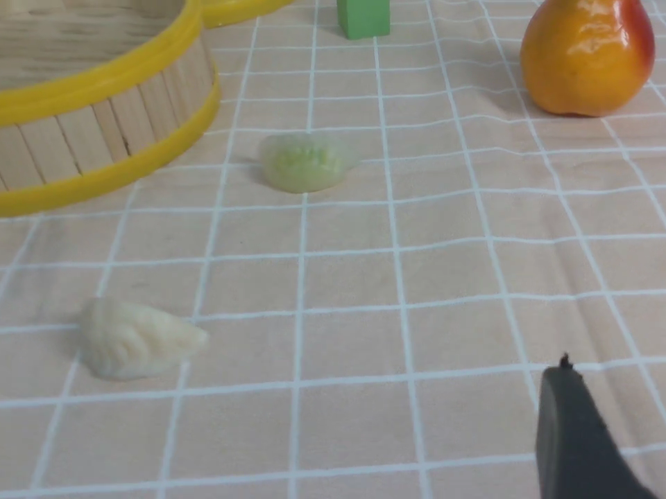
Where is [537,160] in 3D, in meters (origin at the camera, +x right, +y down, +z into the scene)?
(0.122, -0.054, 0.370)

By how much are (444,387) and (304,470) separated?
66mm

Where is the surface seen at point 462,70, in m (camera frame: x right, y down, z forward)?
(0.095, -0.131, 0.458)

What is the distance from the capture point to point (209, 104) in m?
0.422

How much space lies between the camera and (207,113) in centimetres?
42.0

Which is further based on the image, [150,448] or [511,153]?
[511,153]

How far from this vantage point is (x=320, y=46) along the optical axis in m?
0.499

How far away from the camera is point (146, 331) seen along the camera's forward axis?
0.892 ft

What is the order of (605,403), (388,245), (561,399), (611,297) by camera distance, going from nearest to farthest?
(561,399) < (605,403) < (611,297) < (388,245)

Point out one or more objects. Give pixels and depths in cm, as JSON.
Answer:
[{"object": "green dumpling", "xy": [304, 162], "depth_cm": 35.8}, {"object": "white dumpling", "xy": [132, 337], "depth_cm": 27.2}]

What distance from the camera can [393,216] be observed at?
1.128 ft

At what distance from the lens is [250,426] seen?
0.841 ft

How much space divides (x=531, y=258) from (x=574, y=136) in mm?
120

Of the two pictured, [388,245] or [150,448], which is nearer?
[150,448]

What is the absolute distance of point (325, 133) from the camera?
410 mm

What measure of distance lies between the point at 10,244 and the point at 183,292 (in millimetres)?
106

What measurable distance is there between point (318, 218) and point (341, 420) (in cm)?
12.9

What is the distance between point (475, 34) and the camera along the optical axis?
49.6 cm
